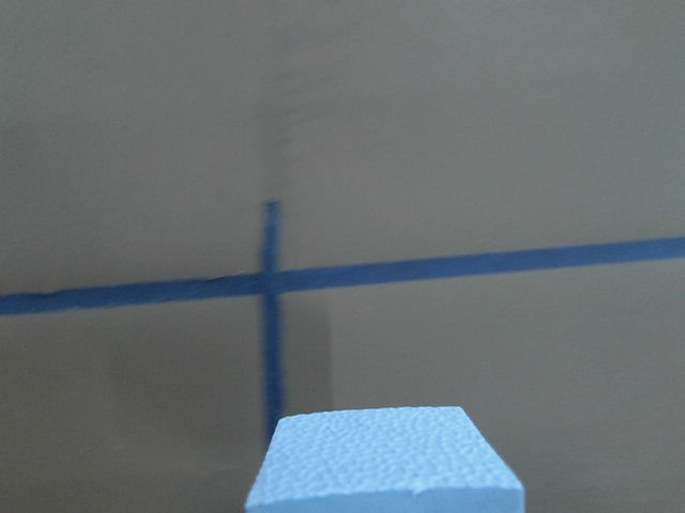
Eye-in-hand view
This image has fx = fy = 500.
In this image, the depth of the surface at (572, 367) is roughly 21.7 centimetres.
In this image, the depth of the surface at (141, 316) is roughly 21.2 centimetres.
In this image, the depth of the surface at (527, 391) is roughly 21.5 centimetres.
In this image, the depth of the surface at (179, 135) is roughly 21.3 centimetres.
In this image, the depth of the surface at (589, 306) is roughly 21.8 centimetres.
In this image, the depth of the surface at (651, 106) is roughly 22.2 centimetres.
